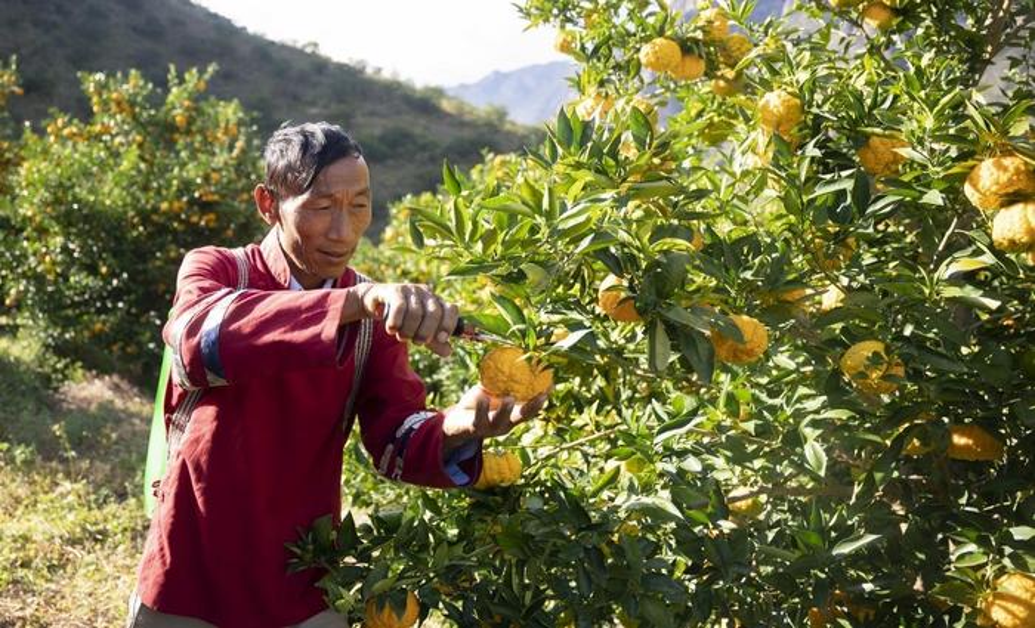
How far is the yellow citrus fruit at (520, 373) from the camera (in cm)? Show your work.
Edge pixels: (479, 375), (552, 375)
Real size ~ 8.9 cm
Apparent size = 552 - 479 = 73 px
Focal length ~ 940 px
Depth = focal length * real size / apparent size = 940 * 8.9 / 73 = 114.6 cm
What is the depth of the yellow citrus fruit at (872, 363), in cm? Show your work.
Edge pixels: (851, 345), (894, 390)
Real size ~ 8.4 cm
Apparent size = sqrt((894 - 851)**2 + (390 - 345)**2) = 62 px
Depth = focal length * real size / apparent size = 940 * 8.4 / 62 = 127.4 cm
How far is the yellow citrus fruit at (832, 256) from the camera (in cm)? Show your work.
Edge pixels: (813, 248), (855, 248)
Real size ~ 6.6 cm
Apparent size = 855 - 813 = 42 px
Depth = focal length * real size / apparent size = 940 * 6.6 / 42 = 147.7 cm
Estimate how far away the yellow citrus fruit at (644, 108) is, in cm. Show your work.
Edge pixels: (630, 99), (658, 122)
Real size ~ 6.7 cm
Apparent size = sqrt((658 - 630)**2 + (122 - 99)**2) = 36 px
Depth = focal length * real size / apparent size = 940 * 6.7 / 36 = 174.9 cm
